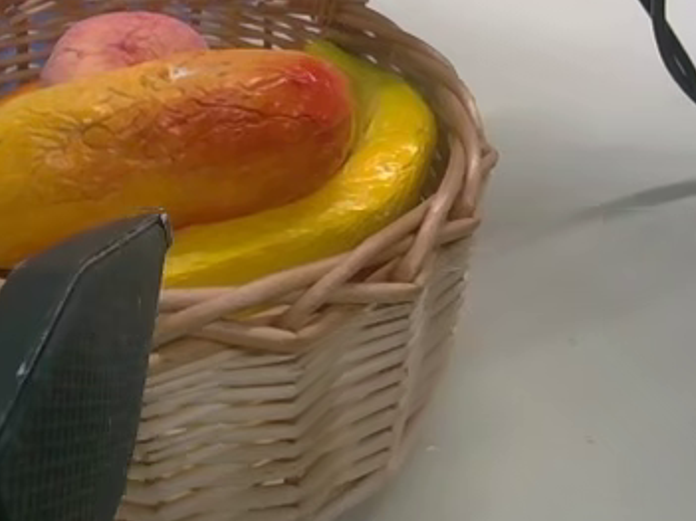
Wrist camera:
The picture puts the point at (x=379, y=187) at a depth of twenty-two centimetres.
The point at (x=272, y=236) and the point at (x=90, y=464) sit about thirteen centimetres from each other.
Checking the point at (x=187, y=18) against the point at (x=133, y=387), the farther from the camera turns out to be the point at (x=187, y=18).
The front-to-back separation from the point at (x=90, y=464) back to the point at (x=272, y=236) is thirteen centimetres.
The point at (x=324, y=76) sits twenty-one centimetres from the camera.
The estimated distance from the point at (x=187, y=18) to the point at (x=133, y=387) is twenty-five centimetres.
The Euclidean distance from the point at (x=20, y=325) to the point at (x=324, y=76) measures sixteen centimetres.
